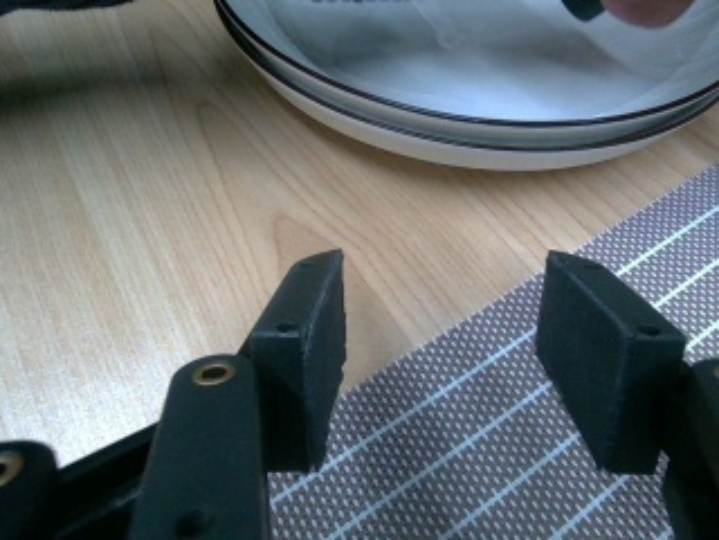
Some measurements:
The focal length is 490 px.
lens-to-point x=347, y=169 distance (centimetres) = 15.5
which nearer point x=630, y=178 vs point x=540, y=453 = point x=540, y=453
point x=423, y=127 depth value (centimetres) = 11.7
sensor-to-point x=356, y=309 distance (centimetres) = 13.0
estimated depth of point x=713, y=338 (centimetres) = 12.1
